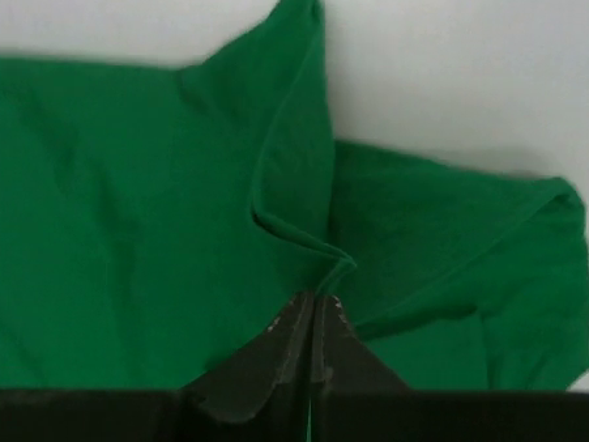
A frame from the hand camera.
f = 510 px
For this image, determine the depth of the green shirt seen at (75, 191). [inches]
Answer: 11 inches.
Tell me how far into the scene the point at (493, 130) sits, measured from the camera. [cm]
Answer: 26 centimetres.
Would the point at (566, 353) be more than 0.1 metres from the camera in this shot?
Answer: Yes.
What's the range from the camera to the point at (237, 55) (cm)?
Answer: 25 centimetres.
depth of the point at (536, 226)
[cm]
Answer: 26 centimetres.
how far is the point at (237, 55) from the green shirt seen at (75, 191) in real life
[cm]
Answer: 11 centimetres.
